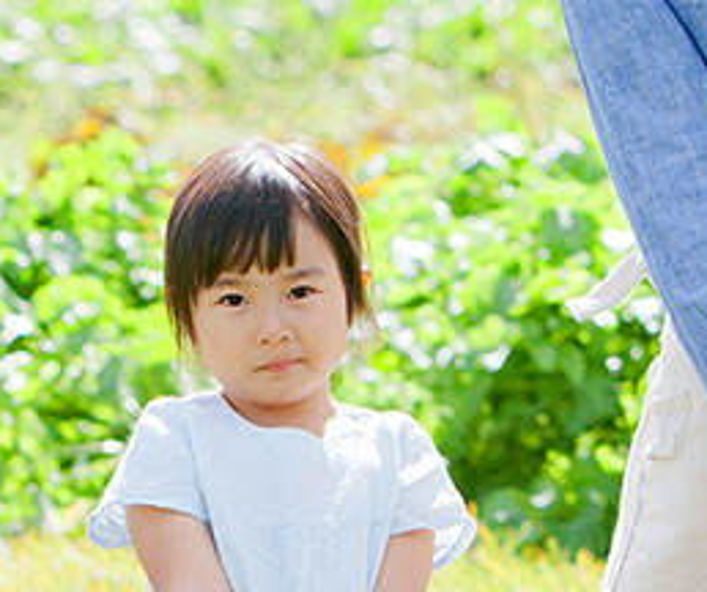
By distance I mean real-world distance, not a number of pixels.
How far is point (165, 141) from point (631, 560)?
35.8 ft

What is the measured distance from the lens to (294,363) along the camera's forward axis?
18.8ft

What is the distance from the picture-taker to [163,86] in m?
18.3

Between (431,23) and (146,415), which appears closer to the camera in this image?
(146,415)

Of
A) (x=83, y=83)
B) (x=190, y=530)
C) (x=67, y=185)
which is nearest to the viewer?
(x=190, y=530)

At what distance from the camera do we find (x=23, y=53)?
58.1 ft

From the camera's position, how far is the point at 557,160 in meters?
11.9

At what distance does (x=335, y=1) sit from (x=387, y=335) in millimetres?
8529

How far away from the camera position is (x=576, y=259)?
35.5ft

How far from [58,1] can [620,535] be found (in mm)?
13516

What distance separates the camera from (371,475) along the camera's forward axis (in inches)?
227

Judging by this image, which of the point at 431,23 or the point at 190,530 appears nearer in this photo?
the point at 190,530

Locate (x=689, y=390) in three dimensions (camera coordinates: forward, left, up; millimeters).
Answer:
(5695, -409, -115)

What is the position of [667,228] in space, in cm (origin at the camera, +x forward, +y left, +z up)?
(543, -36, 8)

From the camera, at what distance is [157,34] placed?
61.0 ft

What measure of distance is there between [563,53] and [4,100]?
2184 mm

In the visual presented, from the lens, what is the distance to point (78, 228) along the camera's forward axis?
12.3 metres

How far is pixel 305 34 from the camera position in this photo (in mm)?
19077

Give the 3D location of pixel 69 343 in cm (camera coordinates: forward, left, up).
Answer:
(1155, 70, -12)

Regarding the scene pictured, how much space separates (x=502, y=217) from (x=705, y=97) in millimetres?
5864

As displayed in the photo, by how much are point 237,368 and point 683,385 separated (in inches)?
21.5

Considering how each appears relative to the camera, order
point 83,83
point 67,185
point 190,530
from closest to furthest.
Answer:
point 190,530 < point 67,185 < point 83,83
